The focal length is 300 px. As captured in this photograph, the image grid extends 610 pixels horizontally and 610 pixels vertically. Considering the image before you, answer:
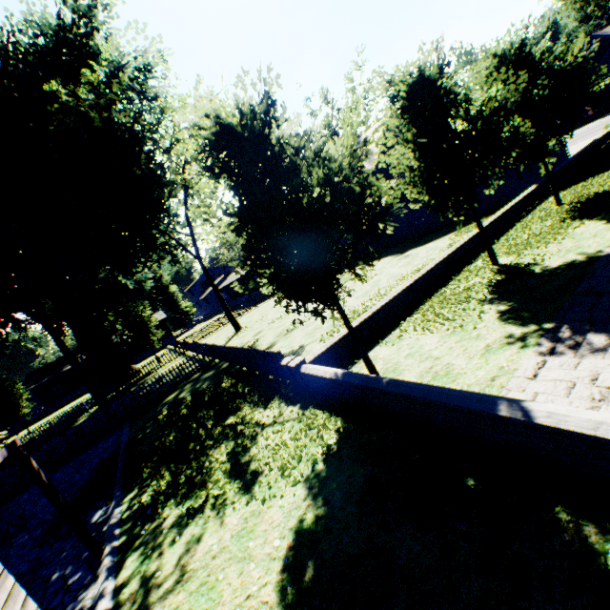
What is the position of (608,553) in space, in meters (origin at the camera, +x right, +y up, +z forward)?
(2.89, -2.36, 2.90)

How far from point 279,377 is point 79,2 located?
37.3 m

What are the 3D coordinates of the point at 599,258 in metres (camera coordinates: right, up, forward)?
(7.74, 1.21, 8.00)

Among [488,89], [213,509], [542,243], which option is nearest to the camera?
[213,509]

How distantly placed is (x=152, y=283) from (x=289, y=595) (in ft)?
221

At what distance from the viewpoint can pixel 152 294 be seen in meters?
68.1

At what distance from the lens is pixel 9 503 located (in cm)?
1374

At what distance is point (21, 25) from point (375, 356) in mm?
41163

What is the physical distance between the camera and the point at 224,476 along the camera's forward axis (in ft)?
23.6

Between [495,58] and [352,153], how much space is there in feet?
39.1

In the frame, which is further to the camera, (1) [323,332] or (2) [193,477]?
(1) [323,332]

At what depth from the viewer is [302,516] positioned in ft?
16.7

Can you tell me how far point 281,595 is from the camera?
4051 millimetres

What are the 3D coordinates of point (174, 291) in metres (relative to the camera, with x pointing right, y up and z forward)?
(-26.79, 2.85, 62.81)

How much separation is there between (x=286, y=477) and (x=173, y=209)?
2989 centimetres

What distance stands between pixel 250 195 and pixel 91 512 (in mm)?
10169

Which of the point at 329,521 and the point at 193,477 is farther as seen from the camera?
the point at 193,477

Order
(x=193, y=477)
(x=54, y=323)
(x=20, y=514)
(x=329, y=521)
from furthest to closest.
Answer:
(x=54, y=323), (x=20, y=514), (x=193, y=477), (x=329, y=521)

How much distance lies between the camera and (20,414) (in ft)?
111

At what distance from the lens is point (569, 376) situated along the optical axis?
16.5 feet

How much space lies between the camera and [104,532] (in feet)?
25.0

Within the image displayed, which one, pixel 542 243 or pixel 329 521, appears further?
pixel 542 243

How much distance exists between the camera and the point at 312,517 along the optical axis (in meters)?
4.96
